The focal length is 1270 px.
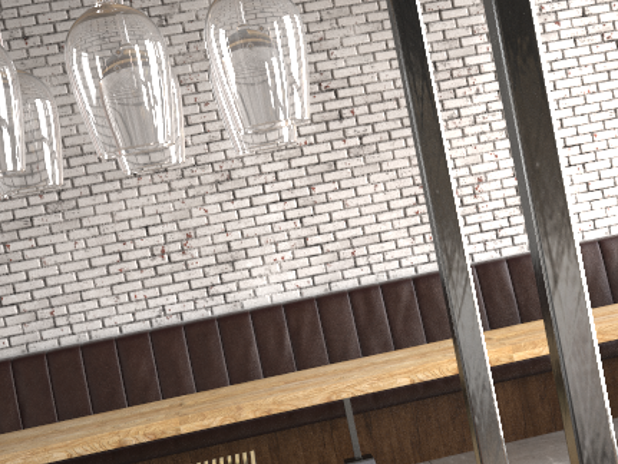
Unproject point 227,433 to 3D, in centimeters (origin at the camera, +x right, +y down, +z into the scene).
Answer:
(-50, 124, 785)

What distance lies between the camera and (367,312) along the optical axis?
843 centimetres

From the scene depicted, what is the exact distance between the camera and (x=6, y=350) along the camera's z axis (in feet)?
28.8

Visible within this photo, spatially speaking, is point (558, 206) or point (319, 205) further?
point (319, 205)

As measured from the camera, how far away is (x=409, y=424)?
7.95 metres

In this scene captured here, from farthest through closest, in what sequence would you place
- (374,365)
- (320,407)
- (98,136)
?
(320,407), (374,365), (98,136)

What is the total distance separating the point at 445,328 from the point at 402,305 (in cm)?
33

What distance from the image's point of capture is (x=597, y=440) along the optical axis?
1.15 metres

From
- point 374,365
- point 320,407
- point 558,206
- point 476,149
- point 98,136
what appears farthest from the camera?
point 476,149

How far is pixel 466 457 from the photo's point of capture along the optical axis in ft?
25.6

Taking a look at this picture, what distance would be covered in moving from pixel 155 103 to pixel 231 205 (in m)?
7.62

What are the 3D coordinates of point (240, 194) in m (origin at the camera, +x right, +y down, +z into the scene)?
(-0.46, -0.26, 8.89)

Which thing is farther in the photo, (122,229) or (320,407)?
(122,229)

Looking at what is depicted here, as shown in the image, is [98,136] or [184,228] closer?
[98,136]

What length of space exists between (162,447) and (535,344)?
8.08 ft

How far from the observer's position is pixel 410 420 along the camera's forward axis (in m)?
7.95

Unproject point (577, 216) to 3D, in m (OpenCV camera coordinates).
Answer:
(1.93, -0.11, 9.03)

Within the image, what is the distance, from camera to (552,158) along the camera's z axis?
3.77 ft

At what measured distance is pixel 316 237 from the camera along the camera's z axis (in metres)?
8.91

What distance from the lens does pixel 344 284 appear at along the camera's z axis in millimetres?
8927

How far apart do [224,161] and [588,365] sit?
781cm

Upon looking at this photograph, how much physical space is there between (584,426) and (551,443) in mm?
6742

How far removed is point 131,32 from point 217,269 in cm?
764
